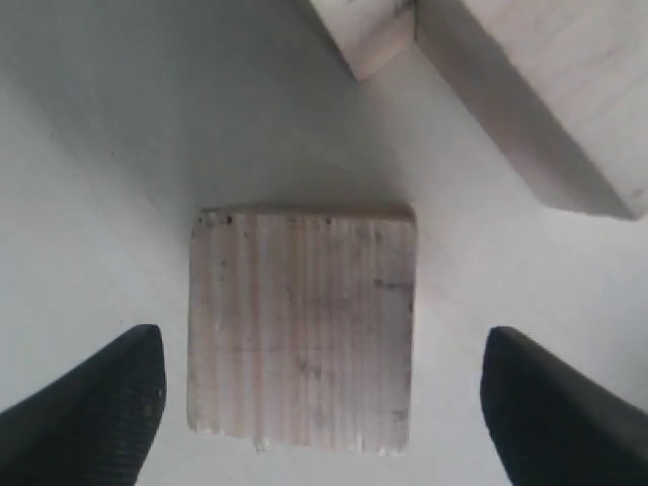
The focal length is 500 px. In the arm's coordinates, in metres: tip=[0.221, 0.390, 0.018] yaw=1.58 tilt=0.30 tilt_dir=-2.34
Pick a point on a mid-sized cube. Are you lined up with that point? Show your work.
Mid-sized cube: pixel (302, 329)
Going straight down, the gripper lands at: (320, 355)
Gap right in the image ~ -0.001 m
Gap up in the image ~ 0.011 m
Image right, in the arm's axes = (cos(yaw), sin(yaw)) = (cos(1.58), sin(1.58)) = (-0.009, 1.000)
Image up, in the arm's axes = (-sin(yaw), cos(yaw)) = (-1.000, -0.009)
Move = gap right * image right + gap up * image up = -0.001 * (-0.009, 1.000) + 0.011 * (-1.000, -0.009) = (-0.011, -0.001) m
Target = tip + move = (0.221, 0.390) + (-0.011, -0.001) = (0.210, 0.389) m
Distance to move = sqrt((-0.011)**2 + (-0.001)**2) = 0.011 m
Lined up (within 0.02 m)? 0.011 < 0.02, so yes
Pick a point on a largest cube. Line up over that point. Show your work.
Largest cube: pixel (547, 90)
Going straight down, the gripper lands at: (320, 355)
Gap right in the image ~ 0.042 m
Gap up in the image ~ 0.060 m
Image right, in the arm's axes = (cos(yaw), sin(yaw)) = (cos(1.58), sin(1.58)) = (-0.009, 1.000)
Image up, in the arm's axes = (-sin(yaw), cos(yaw)) = (-1.000, -0.009)
Move = gap right * image right + gap up * image up = 0.042 * (-0.009, 1.000) + 0.060 * (-1.000, -0.009) = (-0.060, 0.041) m
Target = tip + move = (0.221, 0.390) + (-0.060, 0.041) = (0.161, 0.431) m
Distance to move = sqrt((-0.060)**2 + 0.041**2) = 0.073 m
Lined up already (within 0.02 m)? 0.073 >= 0.02, so no
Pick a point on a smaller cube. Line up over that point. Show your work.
Smaller cube: pixel (366, 30)
Going straight down, the gripper lands at: (320, 355)
Gap right in the image ~ 0.009 m
Gap up in the image ~ 0.074 m
Image right, in the arm's axes = (cos(yaw), sin(yaw)) = (cos(1.58), sin(1.58)) = (-0.009, 1.000)
Image up, in the arm's axes = (-sin(yaw), cos(yaw)) = (-1.000, -0.009)
Move = gap right * image right + gap up * image up = 0.009 * (-0.009, 1.000) + 0.074 * (-1.000, -0.009) = (-0.074, 0.008) m
Target = tip + move = (0.221, 0.390) + (-0.074, 0.008) = (0.147, 0.398) m
Distance to move = sqrt((-0.074)**2 + 0.008**2) = 0.074 m
Lined up already (within 0.02 m)? 0.074 >= 0.02, so no
